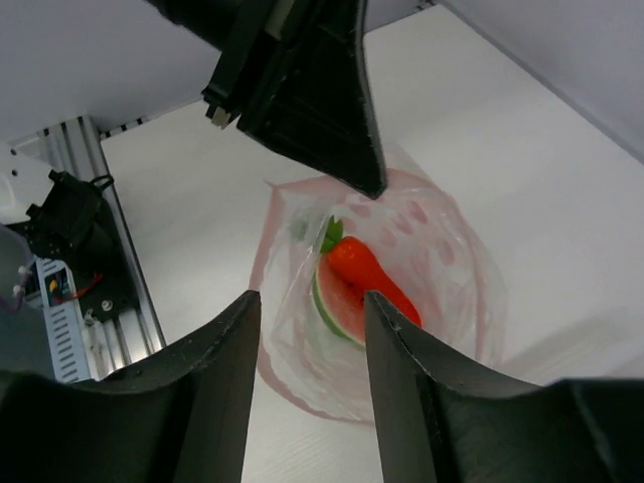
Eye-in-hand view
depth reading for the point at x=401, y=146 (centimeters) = 61
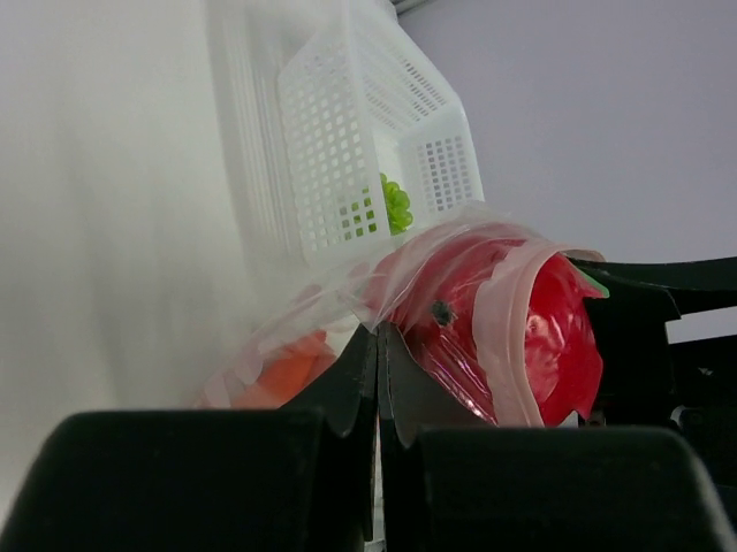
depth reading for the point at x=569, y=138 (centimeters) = 71
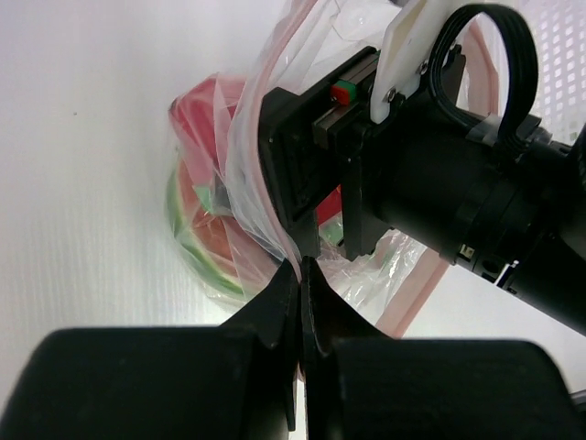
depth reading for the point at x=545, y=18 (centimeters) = 40
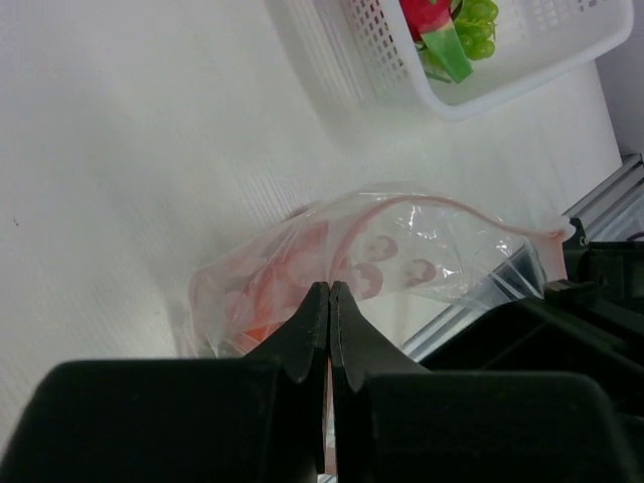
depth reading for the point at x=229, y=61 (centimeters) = 34
